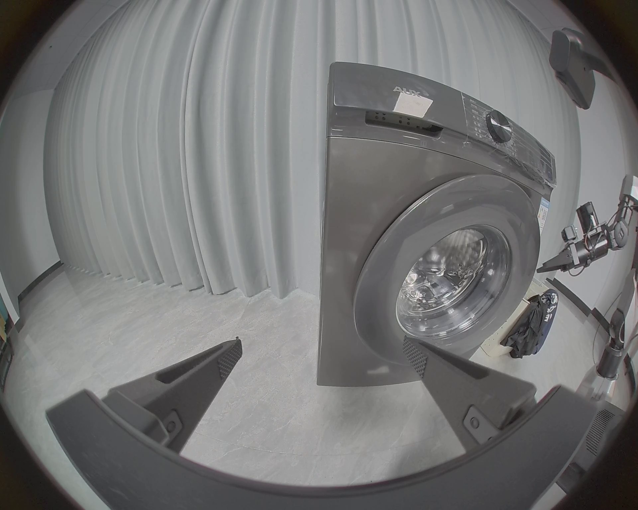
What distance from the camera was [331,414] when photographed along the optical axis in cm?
43.8

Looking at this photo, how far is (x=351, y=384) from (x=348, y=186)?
613 mm

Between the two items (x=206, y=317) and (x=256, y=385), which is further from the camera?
(x=206, y=317)

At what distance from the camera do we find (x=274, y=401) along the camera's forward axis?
469 mm

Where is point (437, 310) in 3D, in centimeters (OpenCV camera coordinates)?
(33.8, 15.9, 42.2)

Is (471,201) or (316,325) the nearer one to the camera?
(471,201)

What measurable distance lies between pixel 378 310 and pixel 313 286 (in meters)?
0.657

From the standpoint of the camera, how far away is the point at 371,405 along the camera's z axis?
45.7 cm

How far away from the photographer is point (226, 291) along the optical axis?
960mm

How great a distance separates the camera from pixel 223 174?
684 mm

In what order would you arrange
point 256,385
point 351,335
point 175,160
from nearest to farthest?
1. point 351,335
2. point 256,385
3. point 175,160

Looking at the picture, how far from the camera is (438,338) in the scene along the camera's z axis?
369 millimetres

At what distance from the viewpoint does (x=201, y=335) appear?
67.9cm

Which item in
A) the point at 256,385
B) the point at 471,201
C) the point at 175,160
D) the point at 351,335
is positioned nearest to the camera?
the point at 471,201

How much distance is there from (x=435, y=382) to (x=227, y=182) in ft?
2.846

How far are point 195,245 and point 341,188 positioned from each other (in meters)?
0.864

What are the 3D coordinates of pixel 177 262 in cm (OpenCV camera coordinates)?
(-82.6, 4.7, 84.1)

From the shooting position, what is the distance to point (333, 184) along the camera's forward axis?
24.2 centimetres

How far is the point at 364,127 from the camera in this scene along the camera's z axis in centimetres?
20.1

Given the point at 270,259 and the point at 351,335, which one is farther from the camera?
the point at 270,259

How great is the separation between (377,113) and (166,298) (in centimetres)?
133.1

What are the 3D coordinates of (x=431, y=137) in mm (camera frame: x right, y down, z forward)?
(166, -173, 196)

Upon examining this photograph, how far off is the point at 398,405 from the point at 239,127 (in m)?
1.259
